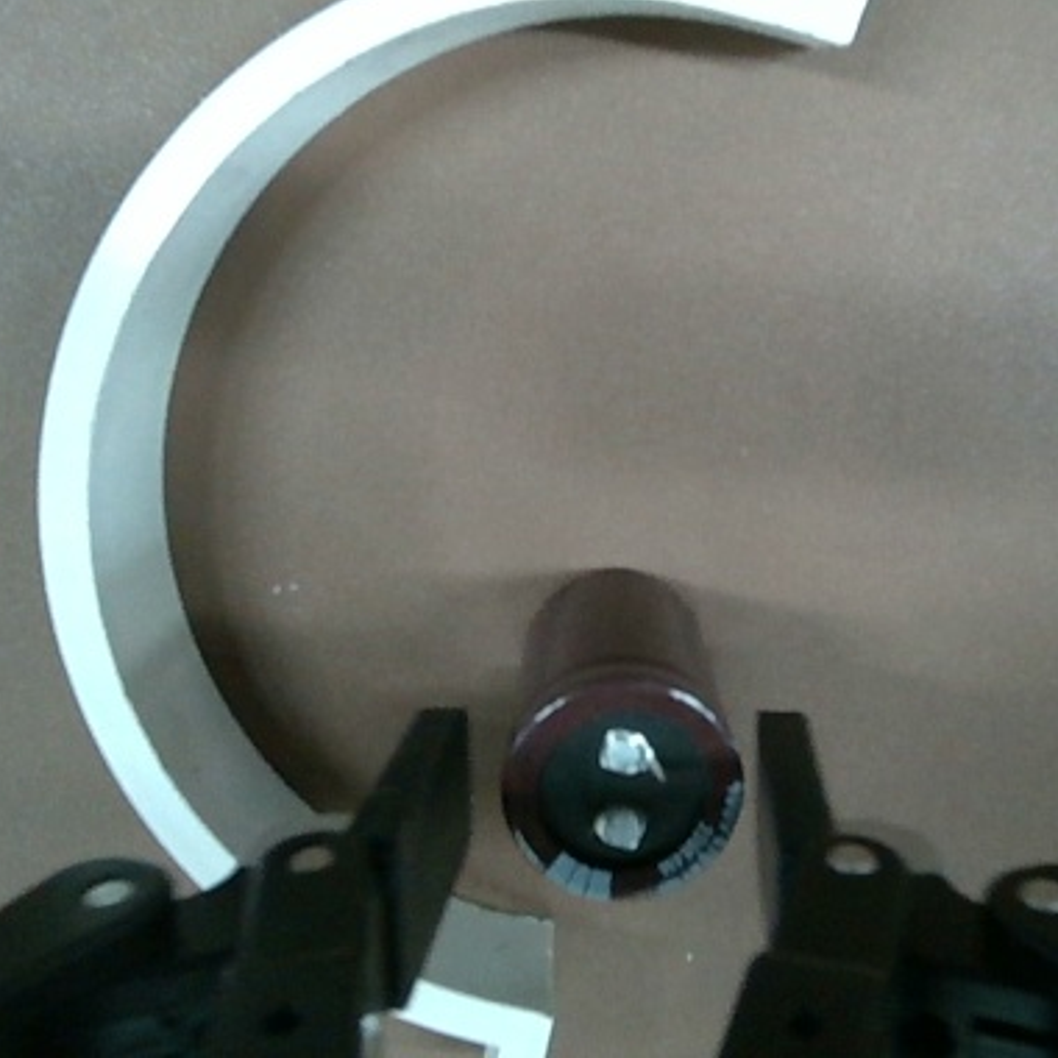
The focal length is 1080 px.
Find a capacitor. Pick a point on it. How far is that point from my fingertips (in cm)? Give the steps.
Where the fingertips would meet: pixel (609, 809), depth ~ 16.4 cm
Capacitor: pixel (622, 778), depth ~ 13.1 cm
Ahead = object depth - fingertip depth = 13.1 - 16.4 = -3.3 cm
Right of the fingertips ~ 0.4 cm
Down from the fingertips ~ -1.6 cm
Straight-line distance = sqrt(ahead**2 + right**2 + down**2) = sqrt((-3.3)**2 + 0.4**2 + (-1.6)**2) = 3.7 cm
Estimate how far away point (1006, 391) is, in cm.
17.5
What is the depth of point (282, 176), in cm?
16.1
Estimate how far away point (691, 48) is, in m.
0.163
